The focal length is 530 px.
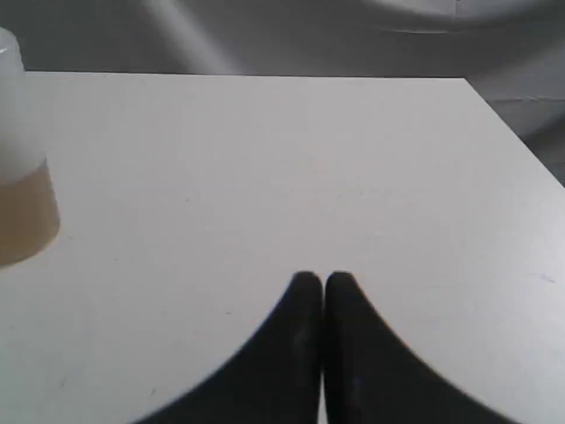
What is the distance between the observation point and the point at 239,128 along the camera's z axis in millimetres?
568

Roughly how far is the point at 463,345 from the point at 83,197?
315 mm

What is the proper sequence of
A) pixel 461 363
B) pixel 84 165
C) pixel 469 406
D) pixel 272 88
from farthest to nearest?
1. pixel 272 88
2. pixel 84 165
3. pixel 461 363
4. pixel 469 406

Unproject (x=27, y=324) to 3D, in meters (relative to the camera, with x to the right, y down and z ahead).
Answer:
(-0.153, 0.068, 0.333)

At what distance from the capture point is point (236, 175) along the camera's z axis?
1.609 ft

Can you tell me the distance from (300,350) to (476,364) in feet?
0.945

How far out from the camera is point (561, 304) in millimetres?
384

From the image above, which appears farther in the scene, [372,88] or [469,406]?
[372,88]

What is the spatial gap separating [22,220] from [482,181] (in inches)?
16.03

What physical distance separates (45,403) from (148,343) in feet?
0.200

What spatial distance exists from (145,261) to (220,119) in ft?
0.787

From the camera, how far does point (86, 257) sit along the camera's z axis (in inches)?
15.23

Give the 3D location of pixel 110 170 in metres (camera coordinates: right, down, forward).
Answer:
(-0.152, -0.037, 0.480)

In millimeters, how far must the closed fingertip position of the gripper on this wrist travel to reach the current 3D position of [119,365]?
228

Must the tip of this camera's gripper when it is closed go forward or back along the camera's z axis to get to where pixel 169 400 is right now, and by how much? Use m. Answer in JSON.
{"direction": "forward", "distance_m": 0.176}

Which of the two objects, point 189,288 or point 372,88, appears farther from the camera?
point 372,88

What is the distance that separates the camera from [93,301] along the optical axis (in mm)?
352

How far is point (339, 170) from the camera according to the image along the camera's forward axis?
515mm

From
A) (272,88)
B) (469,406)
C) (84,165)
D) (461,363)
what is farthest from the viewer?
(272,88)

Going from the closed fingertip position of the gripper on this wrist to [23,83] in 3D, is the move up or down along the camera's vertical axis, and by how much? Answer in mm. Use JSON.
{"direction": "up", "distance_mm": 108}

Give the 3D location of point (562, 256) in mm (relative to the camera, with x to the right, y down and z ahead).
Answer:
(236, 38, 432)

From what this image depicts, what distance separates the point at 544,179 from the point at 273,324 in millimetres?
527

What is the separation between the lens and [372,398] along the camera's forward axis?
0.221ft

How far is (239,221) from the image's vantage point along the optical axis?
1.426 ft

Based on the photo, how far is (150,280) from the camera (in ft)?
1.220

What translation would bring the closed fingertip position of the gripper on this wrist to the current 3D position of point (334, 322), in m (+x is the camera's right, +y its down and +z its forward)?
(-0.001, -0.004, -0.027)

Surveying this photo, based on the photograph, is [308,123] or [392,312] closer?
[392,312]
